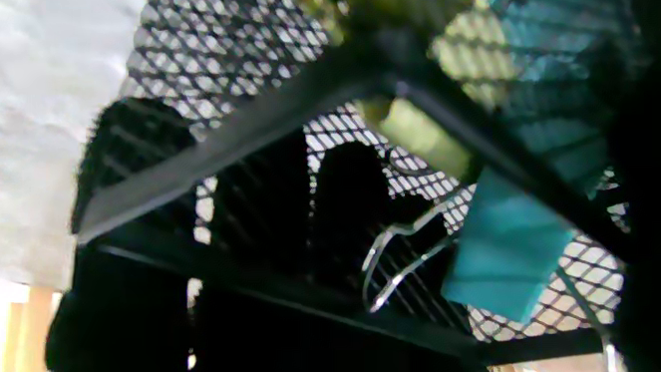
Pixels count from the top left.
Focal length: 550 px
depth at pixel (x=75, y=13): 16.4 centimeters.
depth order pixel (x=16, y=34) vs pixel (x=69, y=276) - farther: Pixel (x=69, y=276).
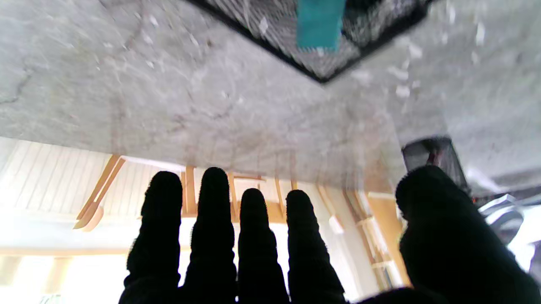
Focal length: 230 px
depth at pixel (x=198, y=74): 24.8 centimeters.
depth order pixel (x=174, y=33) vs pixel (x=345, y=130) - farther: Pixel (x=345, y=130).
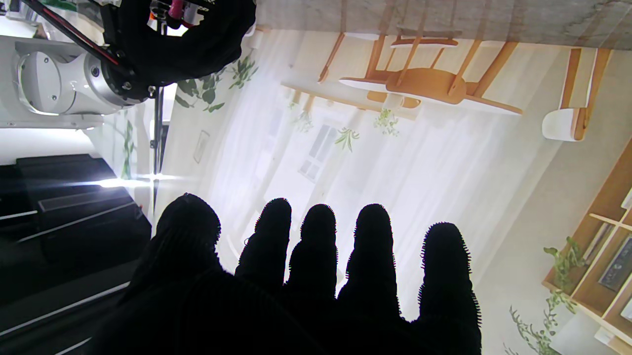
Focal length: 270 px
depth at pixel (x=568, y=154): 38.3 centimeters.
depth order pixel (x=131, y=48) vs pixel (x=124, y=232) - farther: Pixel (x=124, y=232).
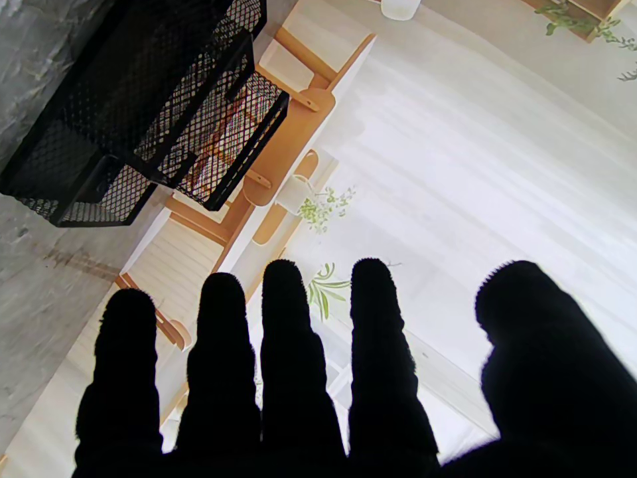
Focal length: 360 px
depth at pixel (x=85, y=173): 20.0 centimeters.
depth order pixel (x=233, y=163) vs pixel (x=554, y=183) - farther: Pixel (x=554, y=183).
